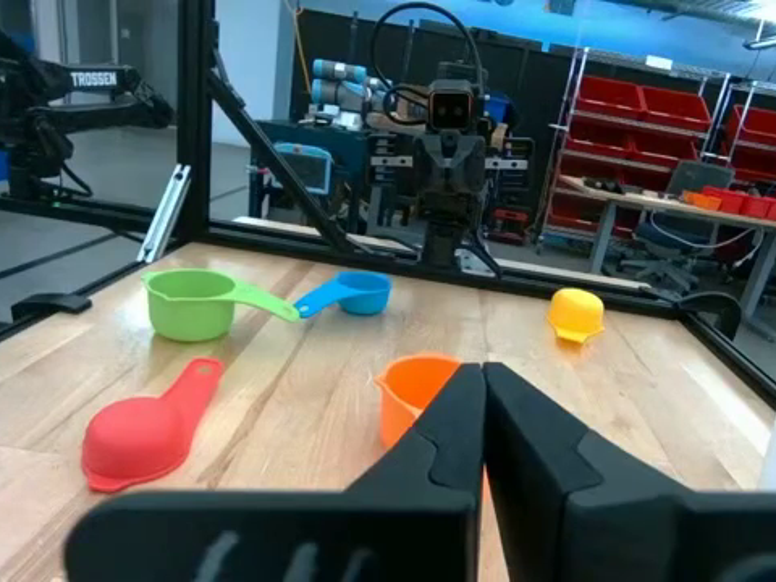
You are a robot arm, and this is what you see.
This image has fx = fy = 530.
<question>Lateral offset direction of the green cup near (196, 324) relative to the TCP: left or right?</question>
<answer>left</answer>
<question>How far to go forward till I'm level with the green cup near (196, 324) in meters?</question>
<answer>0.330</answer>
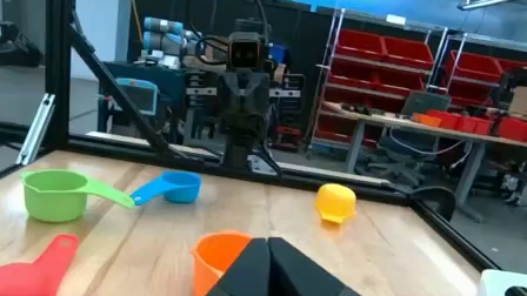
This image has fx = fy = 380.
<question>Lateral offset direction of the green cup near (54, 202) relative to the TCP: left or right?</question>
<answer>left</answer>
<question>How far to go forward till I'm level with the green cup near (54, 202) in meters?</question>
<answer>0.327</answer>
